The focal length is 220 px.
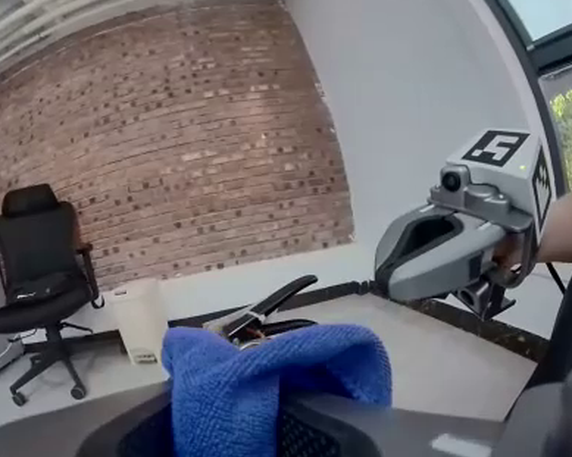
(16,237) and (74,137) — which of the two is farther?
(74,137)

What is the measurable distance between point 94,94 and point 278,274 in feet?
5.844

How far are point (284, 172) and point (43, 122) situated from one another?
70.06 inches

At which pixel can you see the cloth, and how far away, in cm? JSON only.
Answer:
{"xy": [249, 444], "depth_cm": 5.6}

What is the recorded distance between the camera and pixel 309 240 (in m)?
1.517

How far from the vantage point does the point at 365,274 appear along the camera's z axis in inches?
61.57

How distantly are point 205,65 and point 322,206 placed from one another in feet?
4.133

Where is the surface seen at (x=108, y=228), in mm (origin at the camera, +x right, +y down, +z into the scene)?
(-1086, -43, 1095)

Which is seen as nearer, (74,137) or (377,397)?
(377,397)

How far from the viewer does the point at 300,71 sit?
61.27 inches

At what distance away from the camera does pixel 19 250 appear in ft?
2.165

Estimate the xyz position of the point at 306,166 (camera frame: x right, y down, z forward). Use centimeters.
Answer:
(14.3, -41.1, 153.0)

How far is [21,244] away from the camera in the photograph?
2.218 ft

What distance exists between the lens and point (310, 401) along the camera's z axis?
0.216ft

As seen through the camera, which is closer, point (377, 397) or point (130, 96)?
point (377, 397)

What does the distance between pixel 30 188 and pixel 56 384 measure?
1.183 m

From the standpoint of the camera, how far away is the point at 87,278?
0.824m

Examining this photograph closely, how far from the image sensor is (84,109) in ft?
3.478
